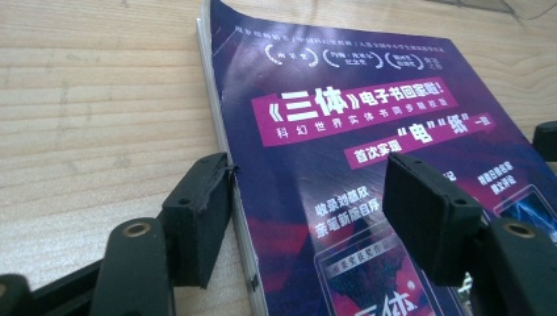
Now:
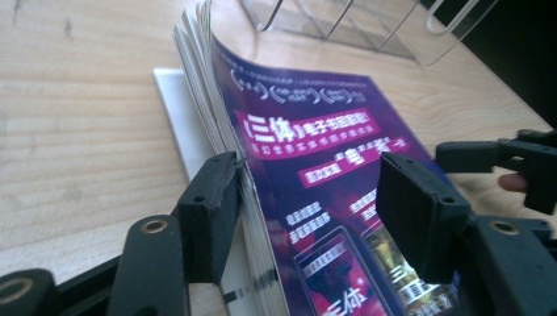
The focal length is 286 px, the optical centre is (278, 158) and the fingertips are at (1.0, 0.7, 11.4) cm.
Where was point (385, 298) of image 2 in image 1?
[443, 309]
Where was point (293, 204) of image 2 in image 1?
[330, 190]
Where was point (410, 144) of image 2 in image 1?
[496, 123]
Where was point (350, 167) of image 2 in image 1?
[413, 146]
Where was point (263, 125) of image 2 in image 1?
[303, 100]
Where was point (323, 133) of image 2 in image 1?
[384, 104]
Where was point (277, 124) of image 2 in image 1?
[325, 95]
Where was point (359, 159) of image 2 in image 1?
[425, 137]
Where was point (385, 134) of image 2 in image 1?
[462, 110]
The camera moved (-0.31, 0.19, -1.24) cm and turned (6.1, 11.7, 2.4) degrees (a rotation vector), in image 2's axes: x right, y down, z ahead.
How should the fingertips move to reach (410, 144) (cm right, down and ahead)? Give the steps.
Same point in image 1: (496, 123)
Lens distortion: small
Without the rotation = (496, 123) rotated by (-6.1, -11.7, -2.4) degrees = (413, 149)
Disparity in y = 149 - 144 = 5 px, too small to triangulate
Estimated depth ≈ 21.3 cm
Right of the camera = (x - centre x) · depth / focal length = (410 - 278) · 21.3 / 286 = 9.8 cm
Down from the camera = (y - centre y) · depth / focal length = (144 - 158) · 21.3 / 286 = -1.0 cm
Offset = (right, down, depth) - fingertips = (9.8, -1.0, 21.3) - (1.0, 0.7, 11.4) = (8.8, -1.7, 9.9) cm
Would the fingertips close on that exact spot? no
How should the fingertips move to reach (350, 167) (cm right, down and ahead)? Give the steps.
Same point in image 1: (413, 146)
Lens distortion: small
Without the rotation = (413, 146) rotated by (-6.1, -11.7, -2.4) degrees = (347, 172)
Disparity in y = 172 - 167 = 5 px, too small to triangulate
Estimated depth ≈ 16.4 cm
Right of the camera = (x - centre x) · depth / focal length = (350 - 278) · 16.4 / 286 = 4.1 cm
Down from the camera = (y - centre y) · depth / focal length = (167 - 158) · 16.4 / 286 = 0.5 cm
Offset = (right, down, depth) - fingertips = (4.1, 0.5, 16.4) - (1.0, 0.7, 11.4) = (3.1, -0.2, 5.0) cm
Would the fingertips close on that exact spot? no
